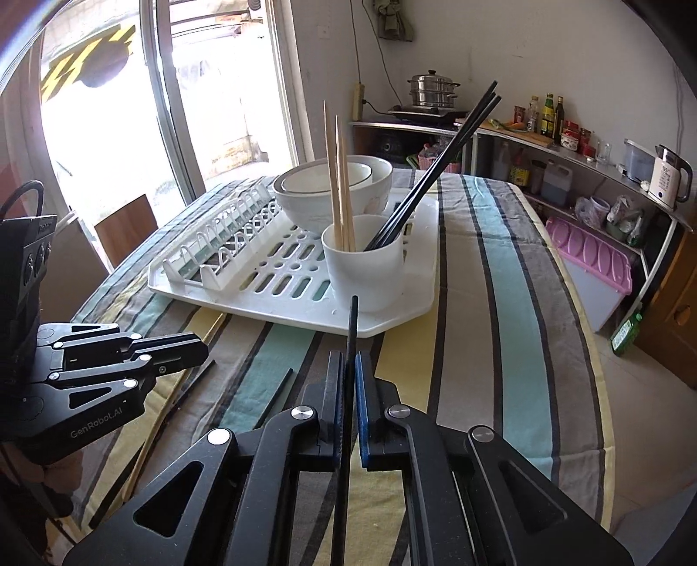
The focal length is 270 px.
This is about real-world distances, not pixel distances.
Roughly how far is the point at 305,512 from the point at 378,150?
67.34 inches

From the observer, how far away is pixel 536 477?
4.3 cm

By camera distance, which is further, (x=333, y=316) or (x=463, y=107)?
(x=463, y=107)

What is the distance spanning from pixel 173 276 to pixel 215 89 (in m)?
2.004

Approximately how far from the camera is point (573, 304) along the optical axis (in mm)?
218

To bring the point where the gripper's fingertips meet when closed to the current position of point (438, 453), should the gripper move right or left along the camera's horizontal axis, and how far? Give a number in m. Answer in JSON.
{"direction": "right", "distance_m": 0.023}

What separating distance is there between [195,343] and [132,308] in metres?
0.248

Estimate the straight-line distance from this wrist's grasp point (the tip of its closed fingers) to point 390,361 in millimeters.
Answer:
89

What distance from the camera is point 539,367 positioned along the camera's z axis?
17.9 centimetres

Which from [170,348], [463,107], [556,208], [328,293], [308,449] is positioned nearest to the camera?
[308,449]

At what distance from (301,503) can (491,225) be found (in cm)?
39.8

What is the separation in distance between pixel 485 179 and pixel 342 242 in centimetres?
43.0

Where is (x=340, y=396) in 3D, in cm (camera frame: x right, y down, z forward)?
(-0.2, 3.7, 9.0)

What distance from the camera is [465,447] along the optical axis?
0.064 m

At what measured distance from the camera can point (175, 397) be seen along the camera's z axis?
0.637 ft

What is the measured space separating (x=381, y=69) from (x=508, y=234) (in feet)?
5.279

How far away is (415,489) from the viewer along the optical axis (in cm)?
4.9

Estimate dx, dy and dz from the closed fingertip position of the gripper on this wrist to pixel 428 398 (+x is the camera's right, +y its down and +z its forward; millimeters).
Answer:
(59, 42, 52)

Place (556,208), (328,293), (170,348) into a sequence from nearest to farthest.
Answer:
(170,348) → (328,293) → (556,208)

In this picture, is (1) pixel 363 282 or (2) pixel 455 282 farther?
(2) pixel 455 282

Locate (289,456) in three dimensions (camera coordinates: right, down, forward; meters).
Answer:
(-0.015, 0.044, 0.061)

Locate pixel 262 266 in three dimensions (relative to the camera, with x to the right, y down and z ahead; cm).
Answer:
(-10.2, -3.2, 31.3)

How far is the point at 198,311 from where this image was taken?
27.4 cm

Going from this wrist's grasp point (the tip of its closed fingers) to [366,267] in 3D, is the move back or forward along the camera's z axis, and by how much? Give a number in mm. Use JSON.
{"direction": "forward", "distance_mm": 73}

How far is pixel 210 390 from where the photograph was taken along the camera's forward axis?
0.654 feet

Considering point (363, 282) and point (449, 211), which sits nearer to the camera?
point (363, 282)

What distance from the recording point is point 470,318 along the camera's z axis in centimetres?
22.9
